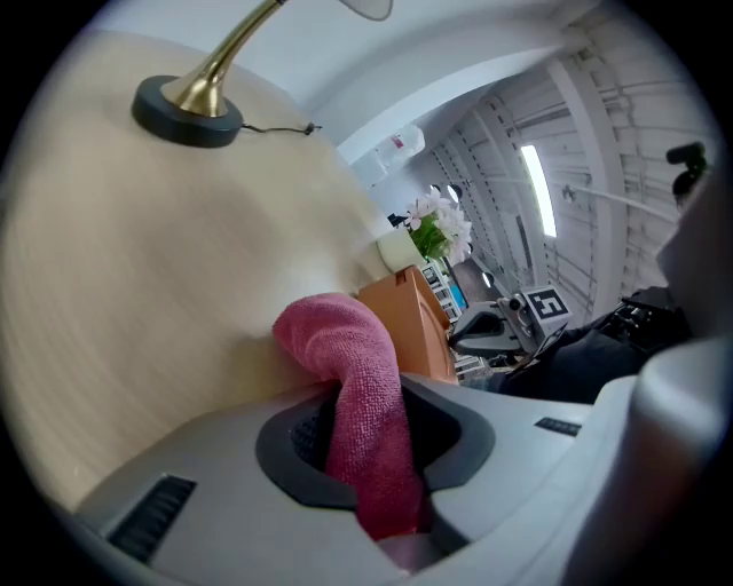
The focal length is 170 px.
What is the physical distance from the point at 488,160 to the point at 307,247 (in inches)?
183.60

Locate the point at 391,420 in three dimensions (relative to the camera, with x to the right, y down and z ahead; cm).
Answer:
(1.1, 6.7, 7.5)

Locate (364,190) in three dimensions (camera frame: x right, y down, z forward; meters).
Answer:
(-0.016, -0.364, 0.577)

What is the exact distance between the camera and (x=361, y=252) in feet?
0.99

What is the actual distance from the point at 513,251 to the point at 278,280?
5.36 m

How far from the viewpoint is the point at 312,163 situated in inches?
11.59

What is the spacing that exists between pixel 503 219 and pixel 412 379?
198.43 inches

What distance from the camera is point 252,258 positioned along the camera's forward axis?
0.386 ft

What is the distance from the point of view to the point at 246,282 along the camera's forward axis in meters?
0.11

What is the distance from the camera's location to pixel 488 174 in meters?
3.06

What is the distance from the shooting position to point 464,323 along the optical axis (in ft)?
0.77

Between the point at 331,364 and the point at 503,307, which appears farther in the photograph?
the point at 503,307

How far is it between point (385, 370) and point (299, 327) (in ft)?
0.21

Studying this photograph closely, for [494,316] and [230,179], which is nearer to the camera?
[230,179]

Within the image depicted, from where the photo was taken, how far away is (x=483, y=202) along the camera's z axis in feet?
12.27

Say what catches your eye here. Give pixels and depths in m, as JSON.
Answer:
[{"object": "cloth", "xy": [356, 388], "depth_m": 0.079}]

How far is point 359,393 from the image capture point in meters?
0.08

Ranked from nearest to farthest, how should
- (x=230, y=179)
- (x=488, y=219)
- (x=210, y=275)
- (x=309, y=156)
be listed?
(x=210, y=275) < (x=230, y=179) < (x=309, y=156) < (x=488, y=219)
